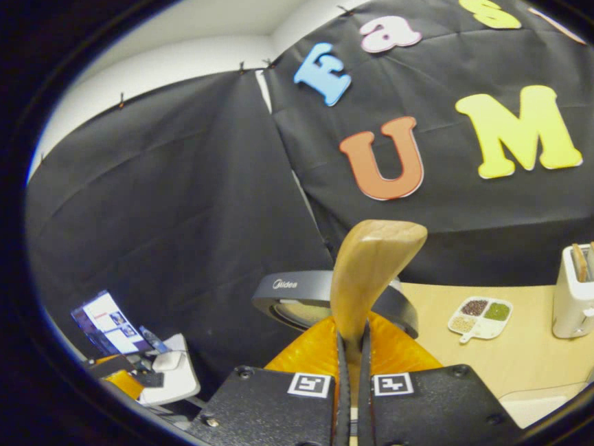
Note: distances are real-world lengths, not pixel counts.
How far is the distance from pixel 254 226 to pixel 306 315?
836 mm

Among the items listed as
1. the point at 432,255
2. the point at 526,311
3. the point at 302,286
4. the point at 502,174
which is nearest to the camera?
the point at 302,286

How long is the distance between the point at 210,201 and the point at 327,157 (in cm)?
65.4

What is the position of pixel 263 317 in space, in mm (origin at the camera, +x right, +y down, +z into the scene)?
(-213, 588, 1127)

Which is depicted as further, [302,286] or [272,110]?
[272,110]

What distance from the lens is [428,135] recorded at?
55.8 centimetres

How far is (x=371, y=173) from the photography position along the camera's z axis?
74.9 cm

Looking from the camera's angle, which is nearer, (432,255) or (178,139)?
(432,255)

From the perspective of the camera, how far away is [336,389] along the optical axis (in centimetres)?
6.2

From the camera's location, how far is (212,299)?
3.401 ft

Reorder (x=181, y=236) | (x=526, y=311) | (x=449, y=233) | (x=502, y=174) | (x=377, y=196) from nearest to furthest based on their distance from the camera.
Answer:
(x=526, y=311), (x=502, y=174), (x=449, y=233), (x=377, y=196), (x=181, y=236)

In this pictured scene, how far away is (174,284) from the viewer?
96.2 cm

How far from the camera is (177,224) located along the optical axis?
3.313ft

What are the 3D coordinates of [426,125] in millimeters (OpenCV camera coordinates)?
(387, -361, 549)

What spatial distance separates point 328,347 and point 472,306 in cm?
59.1

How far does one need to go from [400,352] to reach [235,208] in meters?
1.098

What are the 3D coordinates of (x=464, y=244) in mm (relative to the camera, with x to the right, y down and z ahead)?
(534, 81, 562)

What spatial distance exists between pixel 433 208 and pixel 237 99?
41.79 inches

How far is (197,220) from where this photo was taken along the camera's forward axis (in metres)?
1.060

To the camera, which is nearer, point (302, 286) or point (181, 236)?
point (302, 286)

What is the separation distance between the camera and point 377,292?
8.9 centimetres

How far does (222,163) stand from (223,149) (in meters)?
0.081

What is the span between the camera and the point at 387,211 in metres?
0.751
